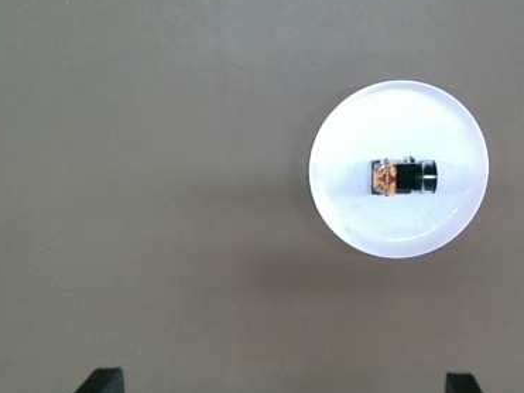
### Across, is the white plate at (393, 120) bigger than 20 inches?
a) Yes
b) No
b

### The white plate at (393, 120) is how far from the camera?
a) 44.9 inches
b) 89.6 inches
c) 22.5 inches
c

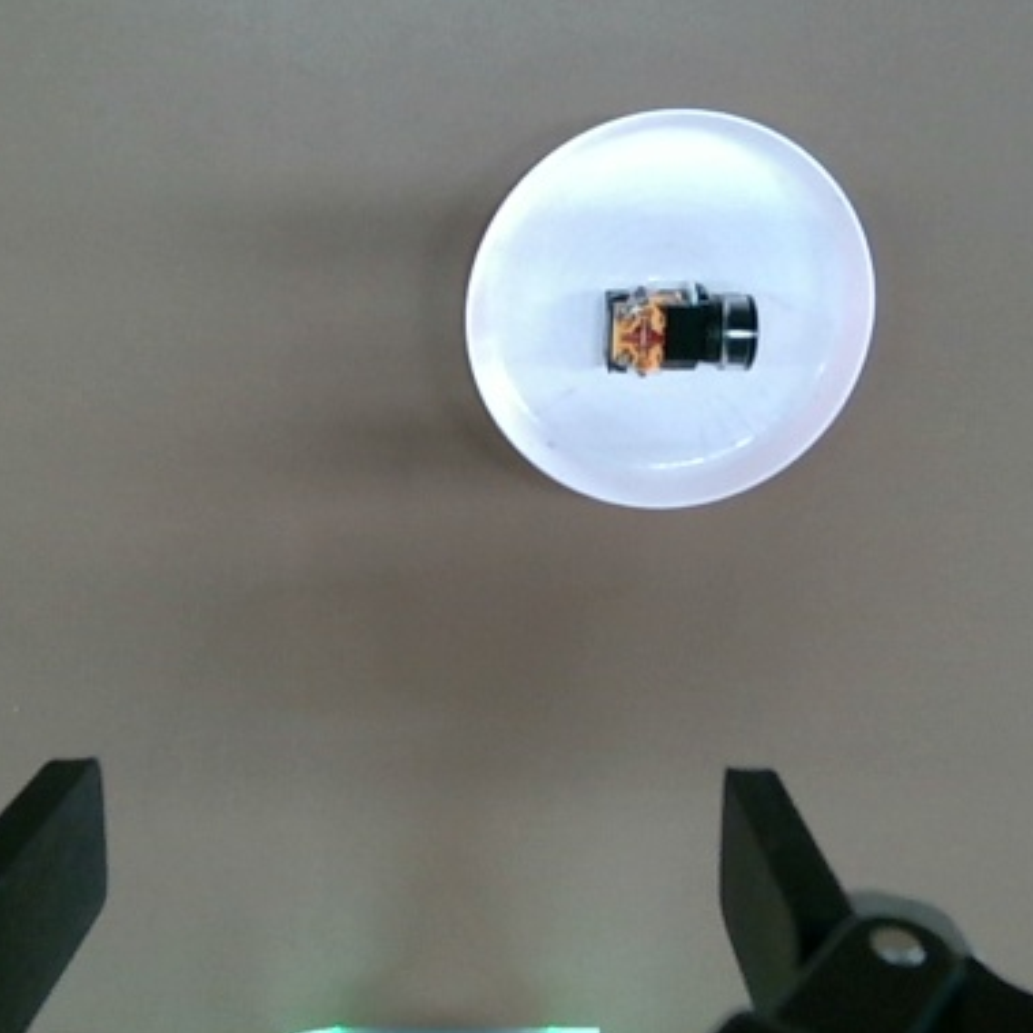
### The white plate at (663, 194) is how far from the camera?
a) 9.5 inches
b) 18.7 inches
b

